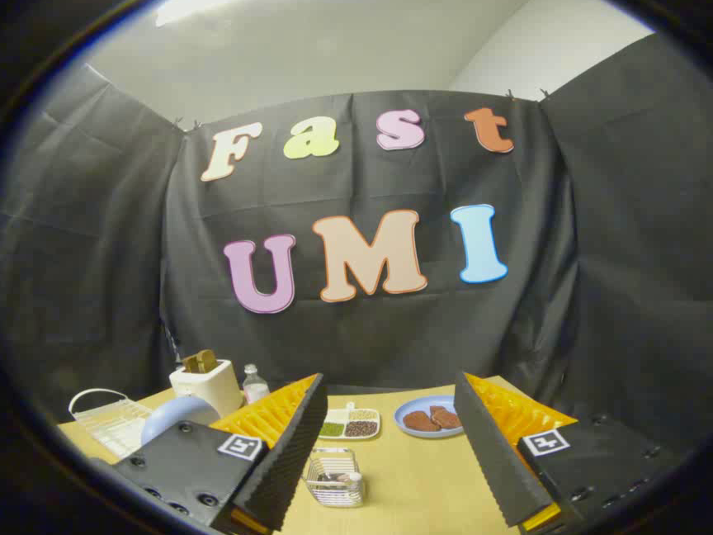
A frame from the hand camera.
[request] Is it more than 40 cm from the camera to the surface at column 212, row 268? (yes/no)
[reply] yes
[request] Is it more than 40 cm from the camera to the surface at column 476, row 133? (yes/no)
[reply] yes
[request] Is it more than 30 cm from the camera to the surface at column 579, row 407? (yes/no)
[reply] yes
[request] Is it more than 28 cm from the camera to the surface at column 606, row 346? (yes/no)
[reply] yes
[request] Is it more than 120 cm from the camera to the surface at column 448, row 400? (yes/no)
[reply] no
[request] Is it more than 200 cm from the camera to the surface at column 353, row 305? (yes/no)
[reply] no
